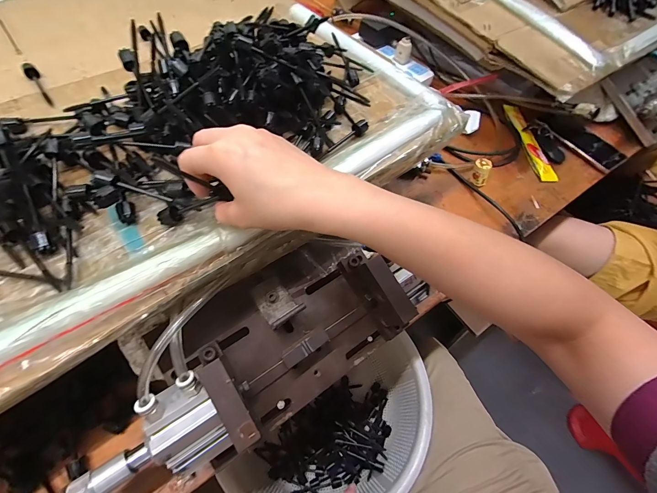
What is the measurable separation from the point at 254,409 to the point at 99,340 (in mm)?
155

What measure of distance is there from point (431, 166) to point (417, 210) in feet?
1.151

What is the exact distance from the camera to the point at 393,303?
0.304 meters

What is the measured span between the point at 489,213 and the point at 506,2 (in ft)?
1.361

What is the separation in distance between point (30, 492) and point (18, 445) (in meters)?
0.043

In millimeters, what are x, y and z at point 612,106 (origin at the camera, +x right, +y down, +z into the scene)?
(580, -286, 642)

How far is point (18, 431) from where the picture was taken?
298 millimetres

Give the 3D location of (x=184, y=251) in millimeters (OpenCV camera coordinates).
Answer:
(-116, 4, 252)

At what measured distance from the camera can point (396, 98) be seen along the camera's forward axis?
1.335ft

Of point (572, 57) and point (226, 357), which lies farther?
point (572, 57)

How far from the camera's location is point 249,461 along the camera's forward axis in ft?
1.687

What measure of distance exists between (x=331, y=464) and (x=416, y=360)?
225 millimetres

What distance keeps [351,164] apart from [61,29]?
1.620 feet

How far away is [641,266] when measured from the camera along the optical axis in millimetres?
582

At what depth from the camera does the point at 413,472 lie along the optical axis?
18.31 inches

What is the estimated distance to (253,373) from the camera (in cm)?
31.9

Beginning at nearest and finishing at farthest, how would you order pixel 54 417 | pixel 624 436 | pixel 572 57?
pixel 624 436 < pixel 54 417 < pixel 572 57

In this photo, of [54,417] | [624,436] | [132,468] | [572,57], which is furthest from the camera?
[572,57]

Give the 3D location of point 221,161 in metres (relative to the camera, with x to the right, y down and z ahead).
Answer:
(-0.071, -0.057, 0.210)

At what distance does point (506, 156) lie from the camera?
0.566m

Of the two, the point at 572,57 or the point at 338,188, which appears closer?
the point at 338,188

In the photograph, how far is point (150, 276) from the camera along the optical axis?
241 millimetres
